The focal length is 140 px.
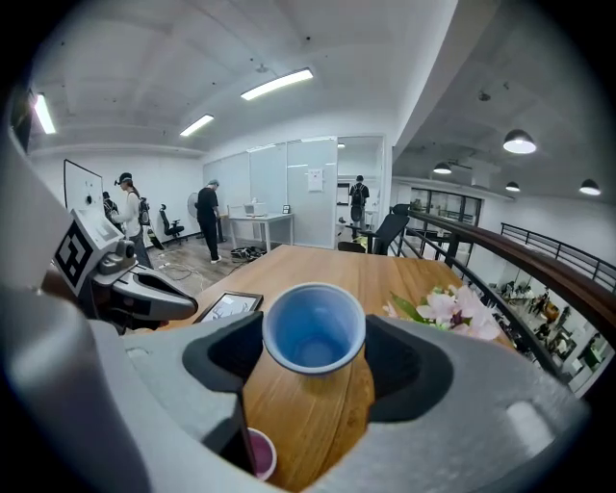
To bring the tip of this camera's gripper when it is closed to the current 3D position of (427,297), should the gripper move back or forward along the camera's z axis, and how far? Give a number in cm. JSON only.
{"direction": "forward", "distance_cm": 11.0}

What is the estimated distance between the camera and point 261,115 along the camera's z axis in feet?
9.348

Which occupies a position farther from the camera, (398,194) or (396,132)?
(398,194)

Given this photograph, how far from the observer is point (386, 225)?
71.57 inches

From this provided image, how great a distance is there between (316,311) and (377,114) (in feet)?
11.525

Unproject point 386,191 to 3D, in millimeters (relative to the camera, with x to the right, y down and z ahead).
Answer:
(1459, -993, 2542)

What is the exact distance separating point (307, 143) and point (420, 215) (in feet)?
8.663

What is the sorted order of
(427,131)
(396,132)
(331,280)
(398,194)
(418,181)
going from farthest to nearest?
1. (398,194)
2. (418,181)
3. (427,131)
4. (396,132)
5. (331,280)

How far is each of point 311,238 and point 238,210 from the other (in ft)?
5.646

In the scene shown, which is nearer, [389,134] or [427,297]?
[427,297]

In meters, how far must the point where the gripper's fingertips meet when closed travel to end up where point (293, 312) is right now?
0.007

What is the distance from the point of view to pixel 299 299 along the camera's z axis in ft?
0.358

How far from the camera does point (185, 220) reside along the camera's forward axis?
3875 millimetres

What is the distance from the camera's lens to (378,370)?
0.205 feet

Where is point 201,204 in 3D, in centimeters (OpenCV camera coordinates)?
(-198.1, -68.9, 224.0)

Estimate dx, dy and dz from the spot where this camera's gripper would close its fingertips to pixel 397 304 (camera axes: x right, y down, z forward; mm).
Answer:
(190, 77, 158)

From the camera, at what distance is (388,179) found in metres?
2.474

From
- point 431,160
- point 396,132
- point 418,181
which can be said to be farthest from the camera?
point 418,181

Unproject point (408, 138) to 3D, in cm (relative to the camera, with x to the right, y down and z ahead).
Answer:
(159.9, -170.9, 181.0)

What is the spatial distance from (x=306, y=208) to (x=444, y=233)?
5.501m

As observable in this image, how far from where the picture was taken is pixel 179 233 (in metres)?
3.746

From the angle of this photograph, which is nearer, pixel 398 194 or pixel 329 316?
pixel 329 316

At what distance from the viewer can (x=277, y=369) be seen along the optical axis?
23.1cm

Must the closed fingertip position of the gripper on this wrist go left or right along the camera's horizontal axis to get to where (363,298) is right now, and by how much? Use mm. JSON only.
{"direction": "right", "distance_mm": 180}

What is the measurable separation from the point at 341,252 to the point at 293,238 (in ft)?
8.829

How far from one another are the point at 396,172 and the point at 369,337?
5.604 m

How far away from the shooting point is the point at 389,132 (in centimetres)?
219.2
